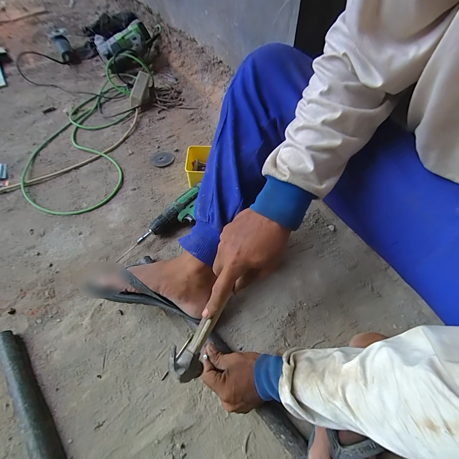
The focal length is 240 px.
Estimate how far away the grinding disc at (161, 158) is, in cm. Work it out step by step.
Opposite edges: (150, 160), (175, 157)
Actual span: about 8.1 cm
Span in the image = sqrt((175 - 150)^2 + (160 - 157)^2) = 25 px
Distance = focal length * actual span / span in the image = 240 * 8.1 / 25 = 77.8 cm
